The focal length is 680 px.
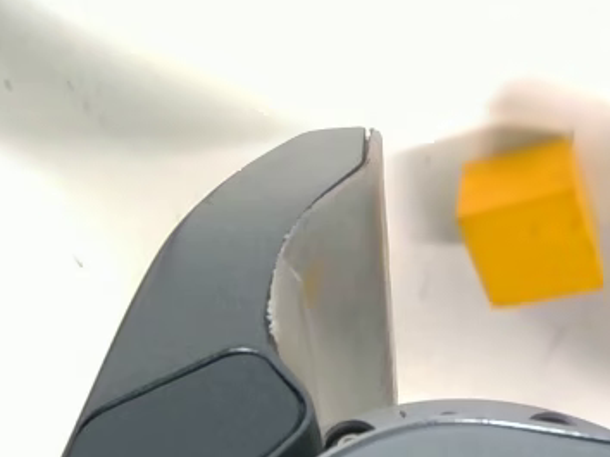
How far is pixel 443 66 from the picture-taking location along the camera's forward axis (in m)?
0.230

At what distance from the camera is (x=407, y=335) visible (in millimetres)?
306

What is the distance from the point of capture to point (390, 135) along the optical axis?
0.251m

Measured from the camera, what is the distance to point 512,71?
8.82 inches

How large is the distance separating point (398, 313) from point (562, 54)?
13.5 cm

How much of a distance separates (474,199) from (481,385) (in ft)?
0.403

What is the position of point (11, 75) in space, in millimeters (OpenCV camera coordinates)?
(-118, -62, 282)

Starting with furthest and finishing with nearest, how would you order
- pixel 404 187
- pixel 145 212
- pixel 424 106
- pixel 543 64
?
pixel 145 212 > pixel 404 187 > pixel 424 106 > pixel 543 64

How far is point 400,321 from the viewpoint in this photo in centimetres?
30.2

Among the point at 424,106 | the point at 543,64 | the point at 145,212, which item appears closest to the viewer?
the point at 543,64

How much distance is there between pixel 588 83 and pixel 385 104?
0.072 meters

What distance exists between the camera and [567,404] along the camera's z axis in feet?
1.001

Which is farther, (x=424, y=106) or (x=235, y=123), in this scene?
(x=235, y=123)

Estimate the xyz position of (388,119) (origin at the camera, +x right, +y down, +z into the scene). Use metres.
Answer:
(0.031, -0.040, 0.247)

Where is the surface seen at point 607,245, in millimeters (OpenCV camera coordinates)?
(118, 7, 252)

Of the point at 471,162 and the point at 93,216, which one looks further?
the point at 93,216

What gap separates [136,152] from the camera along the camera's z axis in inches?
11.30

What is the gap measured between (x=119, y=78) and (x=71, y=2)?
0.105 ft

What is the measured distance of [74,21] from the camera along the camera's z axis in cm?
25.9

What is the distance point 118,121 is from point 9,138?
0.055 meters

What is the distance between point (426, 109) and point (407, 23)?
0.107 feet

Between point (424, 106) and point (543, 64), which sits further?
point (424, 106)

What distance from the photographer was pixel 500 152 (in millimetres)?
242
